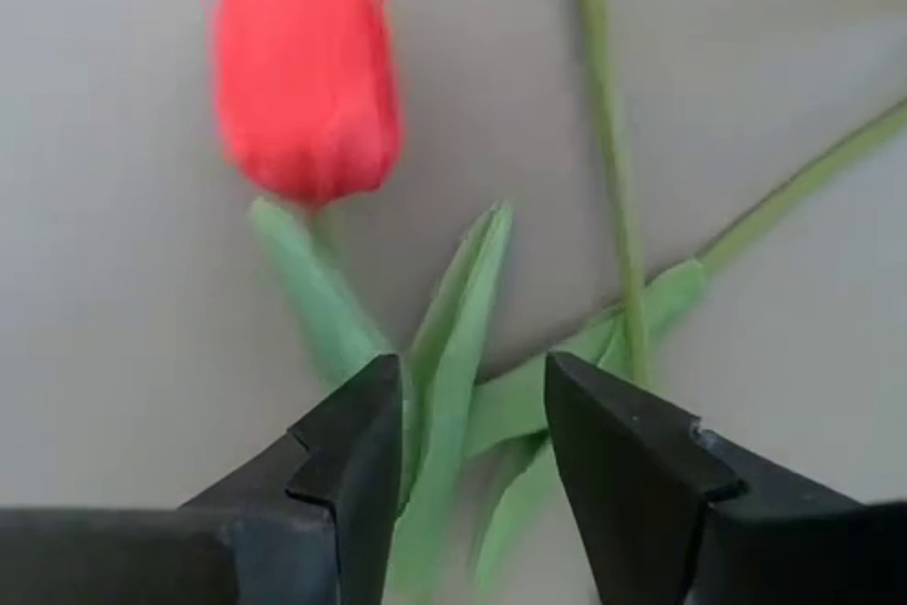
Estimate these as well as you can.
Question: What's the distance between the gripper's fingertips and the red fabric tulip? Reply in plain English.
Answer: 57 mm.

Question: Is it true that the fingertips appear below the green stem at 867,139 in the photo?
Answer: Yes.

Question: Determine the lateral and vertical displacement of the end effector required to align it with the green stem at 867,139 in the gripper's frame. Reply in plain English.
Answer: Move 111 mm right and 38 mm up to align with the green stem at 867,139.

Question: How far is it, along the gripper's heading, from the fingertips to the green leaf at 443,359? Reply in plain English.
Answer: About 21 mm along the axis.

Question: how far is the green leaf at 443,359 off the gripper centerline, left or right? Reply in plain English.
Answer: About 4 mm left.

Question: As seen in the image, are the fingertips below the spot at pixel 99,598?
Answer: No.

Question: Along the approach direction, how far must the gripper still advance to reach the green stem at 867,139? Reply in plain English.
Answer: The green stem at 867,139 is 64 mm ahead.

